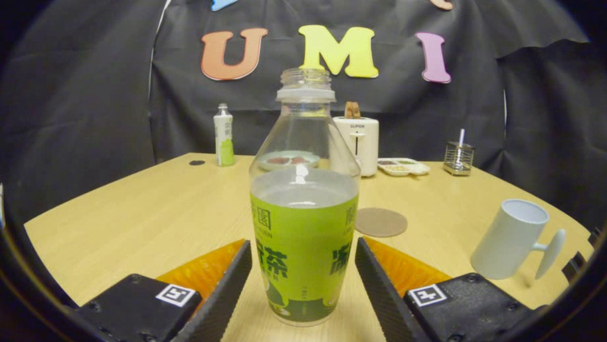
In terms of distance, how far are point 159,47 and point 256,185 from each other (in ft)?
3.427

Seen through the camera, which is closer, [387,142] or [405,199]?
[405,199]

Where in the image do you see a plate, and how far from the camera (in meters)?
[275,161], 0.103 meters

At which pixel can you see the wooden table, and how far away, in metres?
(155,226), 0.249 metres

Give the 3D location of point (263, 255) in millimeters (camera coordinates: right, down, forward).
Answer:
(-22, 54, 109)

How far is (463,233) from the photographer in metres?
0.237

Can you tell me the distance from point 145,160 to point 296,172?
3.005 feet

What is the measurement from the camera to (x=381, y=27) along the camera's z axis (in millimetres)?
704

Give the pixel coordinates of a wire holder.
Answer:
(459, 158)

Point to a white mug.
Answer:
[511, 239]

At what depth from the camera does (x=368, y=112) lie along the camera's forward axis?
0.808 m

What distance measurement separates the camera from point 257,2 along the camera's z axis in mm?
680

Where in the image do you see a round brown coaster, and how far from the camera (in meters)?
(382, 221), 0.296 meters

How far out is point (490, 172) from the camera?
81.3 centimetres

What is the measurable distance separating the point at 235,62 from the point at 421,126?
33.86 inches

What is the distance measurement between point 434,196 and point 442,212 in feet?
0.278

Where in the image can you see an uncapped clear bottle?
[303,246]

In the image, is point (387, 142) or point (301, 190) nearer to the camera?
point (301, 190)

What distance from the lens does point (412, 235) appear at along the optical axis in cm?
25.3

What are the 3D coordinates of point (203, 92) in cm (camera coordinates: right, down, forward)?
(-42.2, -37.0, 76.8)

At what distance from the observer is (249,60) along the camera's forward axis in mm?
763

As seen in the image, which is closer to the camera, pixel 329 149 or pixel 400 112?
pixel 329 149

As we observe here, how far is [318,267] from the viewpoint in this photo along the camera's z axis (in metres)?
0.101
